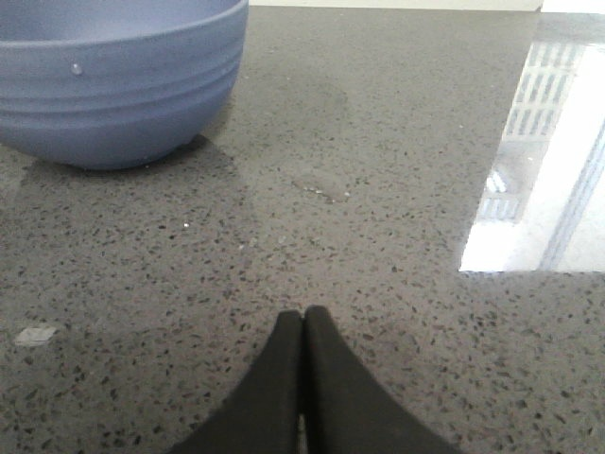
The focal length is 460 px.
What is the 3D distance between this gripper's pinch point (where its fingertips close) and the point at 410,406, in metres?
0.043

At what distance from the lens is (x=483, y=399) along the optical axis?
13.9cm

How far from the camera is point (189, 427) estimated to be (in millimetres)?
130

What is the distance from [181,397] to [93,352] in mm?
35

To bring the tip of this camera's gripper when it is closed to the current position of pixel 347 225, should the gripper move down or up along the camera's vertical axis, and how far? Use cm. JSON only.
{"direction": "up", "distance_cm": 2.8}

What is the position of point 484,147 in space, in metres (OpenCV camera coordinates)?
(0.102, -0.040, 0.265)

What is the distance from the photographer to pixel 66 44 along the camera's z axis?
6.62 inches

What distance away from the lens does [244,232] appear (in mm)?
199

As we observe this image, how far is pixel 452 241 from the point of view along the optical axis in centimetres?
19.7

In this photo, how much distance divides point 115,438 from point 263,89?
0.247 meters

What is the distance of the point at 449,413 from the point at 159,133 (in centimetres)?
16.8

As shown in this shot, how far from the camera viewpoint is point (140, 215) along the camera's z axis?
20.6cm

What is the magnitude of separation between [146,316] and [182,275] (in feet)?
0.072

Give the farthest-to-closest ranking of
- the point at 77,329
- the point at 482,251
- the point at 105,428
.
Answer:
1. the point at 482,251
2. the point at 77,329
3. the point at 105,428

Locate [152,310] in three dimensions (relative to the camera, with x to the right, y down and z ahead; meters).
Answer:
(-0.054, 0.033, 0.163)

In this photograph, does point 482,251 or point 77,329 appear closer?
point 77,329

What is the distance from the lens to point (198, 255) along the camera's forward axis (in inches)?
7.32

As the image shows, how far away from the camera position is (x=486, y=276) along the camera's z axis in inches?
7.13

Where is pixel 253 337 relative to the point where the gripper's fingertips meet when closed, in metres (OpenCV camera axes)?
(-0.018, 0.008, 0.037)

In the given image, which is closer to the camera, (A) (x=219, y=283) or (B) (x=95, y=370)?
(B) (x=95, y=370)

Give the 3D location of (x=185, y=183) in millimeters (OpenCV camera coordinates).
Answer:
(-59, -17, 228)

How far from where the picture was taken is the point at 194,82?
0.663 ft

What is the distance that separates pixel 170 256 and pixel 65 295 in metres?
0.039

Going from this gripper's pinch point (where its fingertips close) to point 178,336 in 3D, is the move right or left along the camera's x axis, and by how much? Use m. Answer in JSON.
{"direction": "left", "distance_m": 0.043}

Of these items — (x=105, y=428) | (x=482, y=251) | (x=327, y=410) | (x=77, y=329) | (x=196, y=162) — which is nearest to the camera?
(x=327, y=410)

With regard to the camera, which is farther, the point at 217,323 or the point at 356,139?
the point at 356,139

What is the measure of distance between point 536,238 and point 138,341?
0.165m
